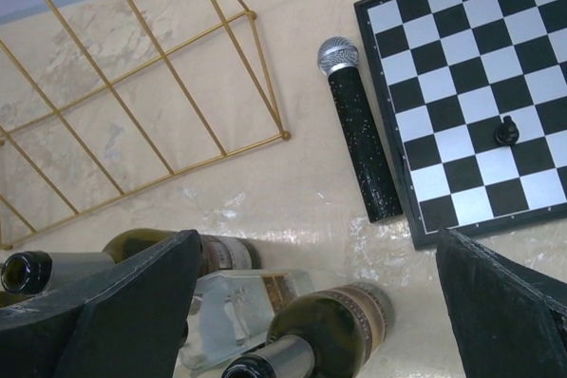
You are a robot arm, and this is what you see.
Question: What distance along the pointing axis separates the jaws from the wine bottle at (327, 333)? Measure in cm.
Answer: roughly 4.0 cm

Question: What distance along the pointing axis separates the jaws from the black microphone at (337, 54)? Measure in cm.
Answer: roughly 36.5 cm

Question: What distance along the pointing axis separates the jaws from the chessboard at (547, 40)? Measure in cm.
Answer: roughly 33.5 cm

Question: Which way to the chessboard from the tool tip, left or right?
Answer: right

Question: Is it a move to the right to line the TCP up with the black microphone? True or false?
Answer: true

Question: How big is the sideways gap from the hand to the wine bottle at (327, 333), and which way? Measure in cm.
Answer: right 0.7 cm

